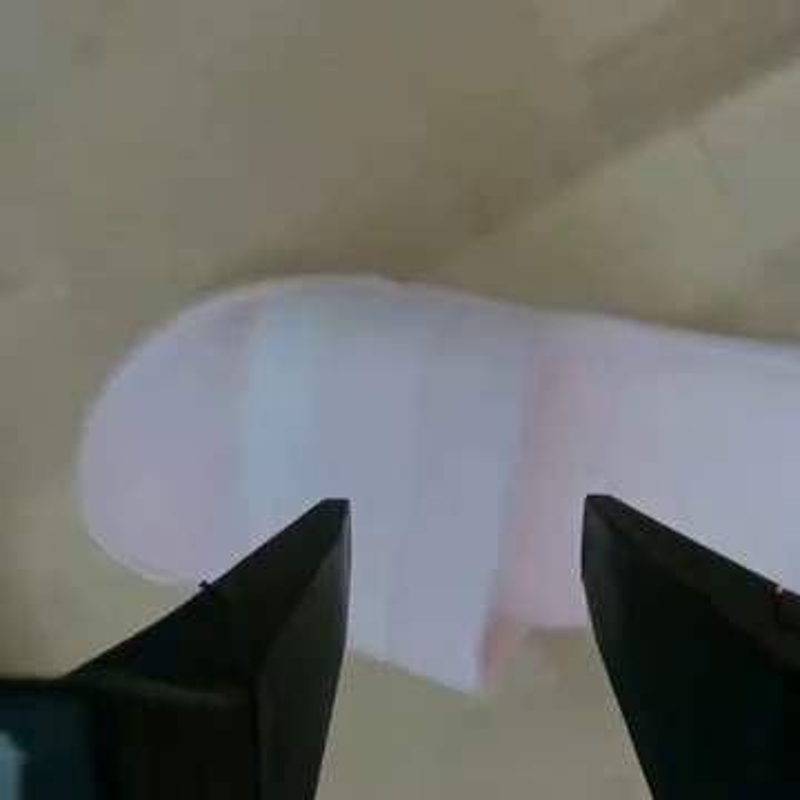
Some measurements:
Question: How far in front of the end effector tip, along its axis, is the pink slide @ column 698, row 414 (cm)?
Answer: 9.5 cm.

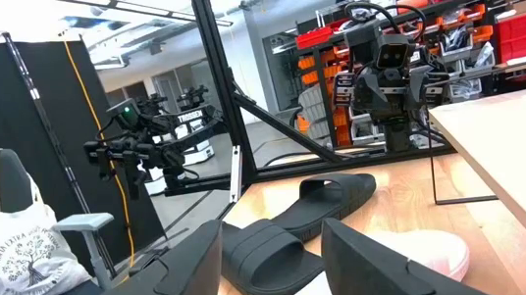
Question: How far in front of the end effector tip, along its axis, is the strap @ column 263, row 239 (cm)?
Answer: 27.9 cm.

